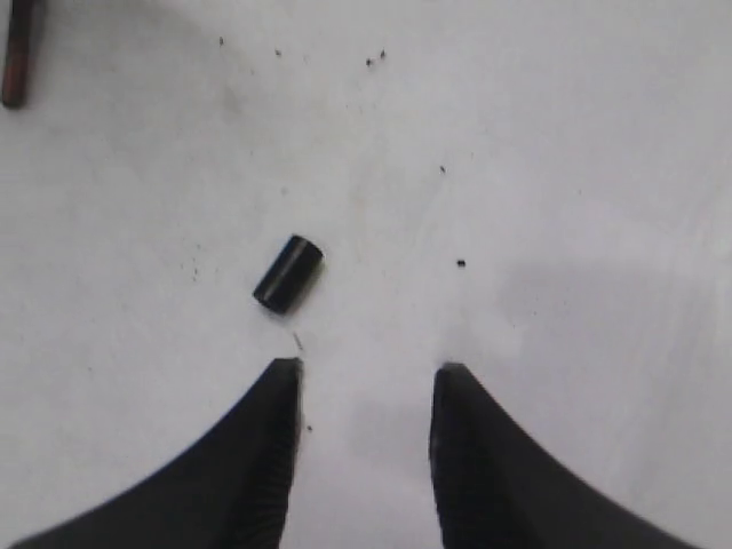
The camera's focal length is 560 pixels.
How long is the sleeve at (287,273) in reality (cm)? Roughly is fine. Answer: Roughly 4 cm at its longest.
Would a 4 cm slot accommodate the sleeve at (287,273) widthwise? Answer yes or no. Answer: Yes.
